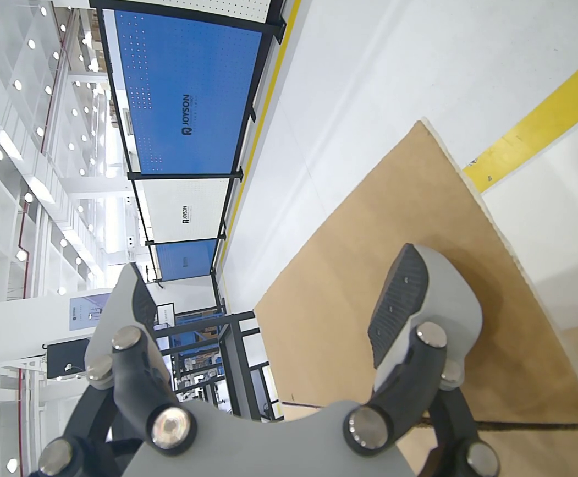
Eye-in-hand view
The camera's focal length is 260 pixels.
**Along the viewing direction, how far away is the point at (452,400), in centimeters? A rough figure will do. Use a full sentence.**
The point at (452,400) appears at a camera distance of 7 centimeters.

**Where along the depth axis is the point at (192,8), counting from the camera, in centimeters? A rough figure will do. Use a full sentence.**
The point at (192,8) is at a depth of 159 centimeters.

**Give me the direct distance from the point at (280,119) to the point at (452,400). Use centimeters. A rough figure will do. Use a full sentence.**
Between the point at (280,119) and the point at (452,400), the distance is 224 centimeters.

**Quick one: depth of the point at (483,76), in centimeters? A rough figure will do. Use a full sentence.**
The point at (483,76) has a depth from the camera of 77 centimeters.

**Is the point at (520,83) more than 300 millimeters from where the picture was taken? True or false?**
true

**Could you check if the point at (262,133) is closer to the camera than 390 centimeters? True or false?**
true

